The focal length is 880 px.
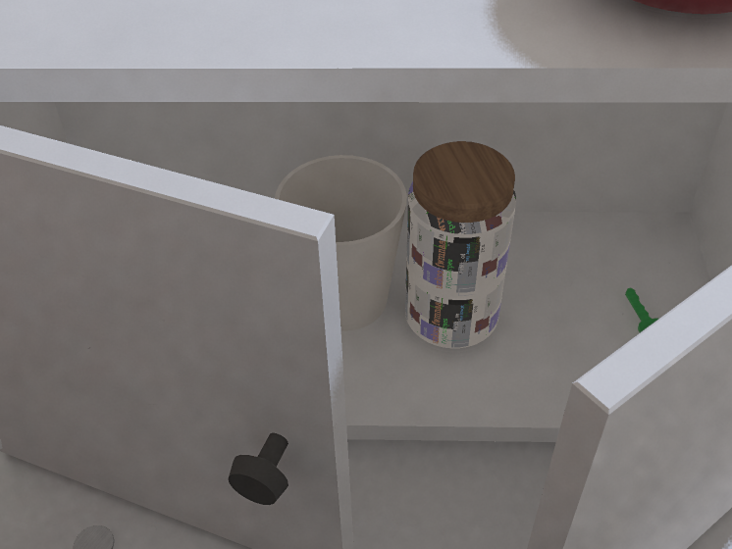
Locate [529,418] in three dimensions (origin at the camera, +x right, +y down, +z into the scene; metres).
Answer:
(0.105, 0.093, 0.567)

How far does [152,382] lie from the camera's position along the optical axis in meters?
0.420

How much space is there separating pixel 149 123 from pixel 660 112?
0.367 metres

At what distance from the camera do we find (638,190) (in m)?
0.677

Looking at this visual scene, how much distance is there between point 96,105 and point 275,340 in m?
0.351

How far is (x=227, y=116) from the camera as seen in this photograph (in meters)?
0.634

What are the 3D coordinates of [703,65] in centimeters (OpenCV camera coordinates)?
(13.8, -8.6, 36.2)

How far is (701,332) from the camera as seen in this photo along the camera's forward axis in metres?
0.268

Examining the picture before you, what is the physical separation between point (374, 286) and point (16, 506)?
266 millimetres

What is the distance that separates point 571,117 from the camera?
0.627m

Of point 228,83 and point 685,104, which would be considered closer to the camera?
point 228,83

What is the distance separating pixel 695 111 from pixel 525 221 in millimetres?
147

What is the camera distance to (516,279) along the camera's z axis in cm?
64.8

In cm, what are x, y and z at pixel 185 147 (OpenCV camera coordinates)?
(-13.5, -9.5, 65.6)

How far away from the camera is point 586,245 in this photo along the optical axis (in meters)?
0.670

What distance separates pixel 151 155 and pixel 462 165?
25.9 cm

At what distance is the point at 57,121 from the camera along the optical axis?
2.081 feet

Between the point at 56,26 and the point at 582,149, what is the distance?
15.53 inches

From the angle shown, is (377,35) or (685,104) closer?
(377,35)

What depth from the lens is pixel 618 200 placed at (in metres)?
0.685
